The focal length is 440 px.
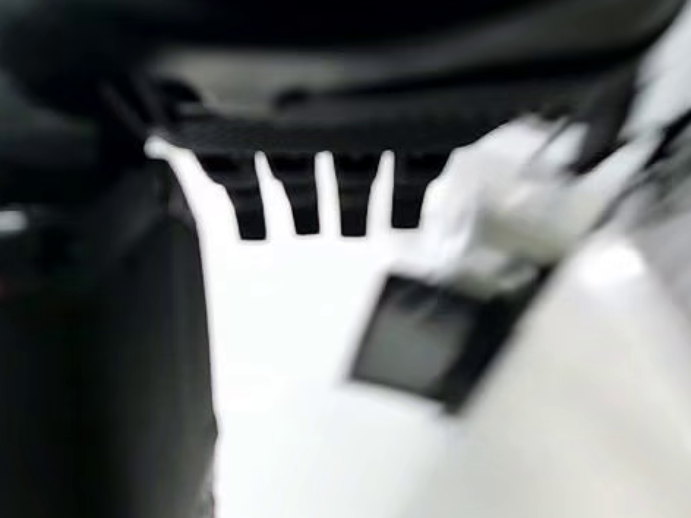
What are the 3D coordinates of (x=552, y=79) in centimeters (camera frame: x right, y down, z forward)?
(2.7, -2.4, 5.8)

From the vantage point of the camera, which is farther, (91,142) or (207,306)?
(207,306)

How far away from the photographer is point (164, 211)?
0.224ft

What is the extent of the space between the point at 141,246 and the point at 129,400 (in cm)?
2.3

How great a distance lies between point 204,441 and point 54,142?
5.8 centimetres

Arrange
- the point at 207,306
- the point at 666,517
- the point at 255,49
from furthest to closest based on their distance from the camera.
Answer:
the point at 666,517
the point at 207,306
the point at 255,49

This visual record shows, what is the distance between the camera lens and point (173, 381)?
0.073 meters

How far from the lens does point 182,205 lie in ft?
0.241

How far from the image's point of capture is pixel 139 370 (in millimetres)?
66

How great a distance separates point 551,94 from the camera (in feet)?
0.199

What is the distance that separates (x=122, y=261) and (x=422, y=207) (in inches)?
3.47

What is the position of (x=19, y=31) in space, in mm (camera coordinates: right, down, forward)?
(-38, -26, 50)

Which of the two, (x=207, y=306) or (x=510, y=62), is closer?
(x=510, y=62)

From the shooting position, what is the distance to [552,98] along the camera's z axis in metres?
0.062

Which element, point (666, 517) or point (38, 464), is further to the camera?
point (666, 517)

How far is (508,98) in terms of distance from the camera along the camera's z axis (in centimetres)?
6.1

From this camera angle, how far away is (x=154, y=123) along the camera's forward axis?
6.5cm

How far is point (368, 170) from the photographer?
0.112 m

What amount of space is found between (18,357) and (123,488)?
0.026 metres

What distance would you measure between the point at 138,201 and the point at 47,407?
0.098ft

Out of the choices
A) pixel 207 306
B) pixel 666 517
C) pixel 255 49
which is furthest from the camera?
pixel 666 517

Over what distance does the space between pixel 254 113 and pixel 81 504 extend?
0.061m

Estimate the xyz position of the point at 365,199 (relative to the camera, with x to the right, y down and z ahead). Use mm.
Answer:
(6, -17, 129)
